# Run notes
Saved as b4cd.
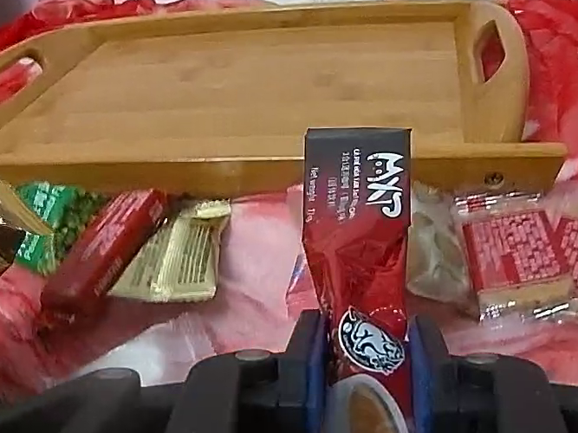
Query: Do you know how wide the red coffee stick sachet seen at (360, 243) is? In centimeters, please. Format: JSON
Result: {"result_cm": 2.4}
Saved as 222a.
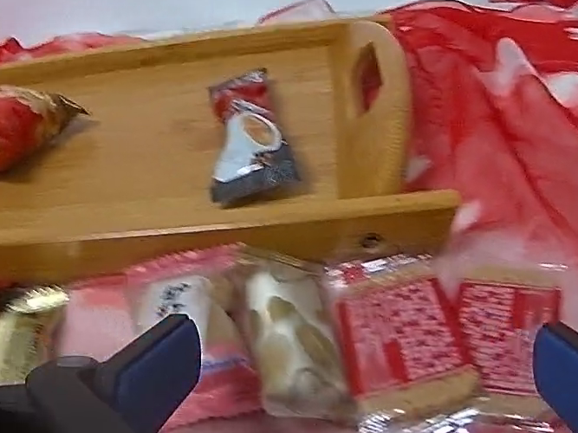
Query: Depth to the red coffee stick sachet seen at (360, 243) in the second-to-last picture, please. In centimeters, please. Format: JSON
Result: {"result_cm": 16.3}
